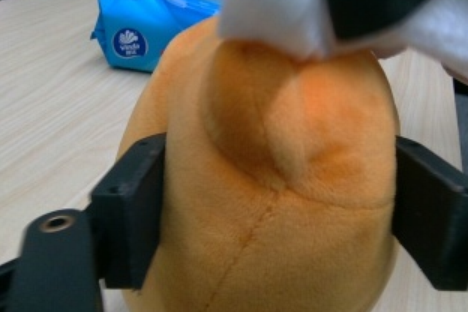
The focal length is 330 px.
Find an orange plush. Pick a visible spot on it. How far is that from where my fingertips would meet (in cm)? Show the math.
Where the fingertips would meet: pixel (272, 155), depth ≈ 11.4 cm
Orange plush: pixel (281, 125), depth ≈ 6.9 cm
Ahead = object depth − fingertip depth = 6.9 − 11.4 = -4.5 cm
Right of the fingertips ≈ -0.2 cm
Down from the fingertips ≈ -0.9 cm
Distance = √(ahead² + right² + down²) = √((-4.5)² + (-0.2)² + (-0.9)²) = 4.6 cm
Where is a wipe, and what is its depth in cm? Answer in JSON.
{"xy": [273, 14], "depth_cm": 5.9}
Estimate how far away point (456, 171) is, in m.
0.077
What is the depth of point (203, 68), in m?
0.082
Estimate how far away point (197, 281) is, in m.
0.075
